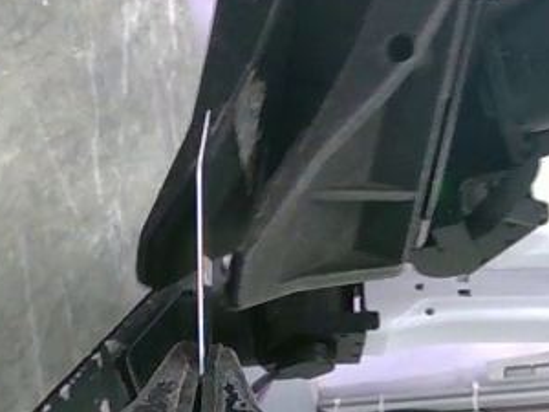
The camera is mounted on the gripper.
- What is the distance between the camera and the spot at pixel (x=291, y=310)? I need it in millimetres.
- It's 476 mm away.
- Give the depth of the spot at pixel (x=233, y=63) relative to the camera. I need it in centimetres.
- I'd say 19.4 cm.
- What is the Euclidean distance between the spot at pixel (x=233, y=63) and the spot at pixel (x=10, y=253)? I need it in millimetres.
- Looks like 244 mm.
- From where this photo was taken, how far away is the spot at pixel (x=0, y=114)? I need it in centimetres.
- Roughly 40.5 cm.
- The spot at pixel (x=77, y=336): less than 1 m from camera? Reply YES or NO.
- YES
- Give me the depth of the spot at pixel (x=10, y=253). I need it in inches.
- The camera is 15.2 in from the spot at pixel (x=10, y=253).
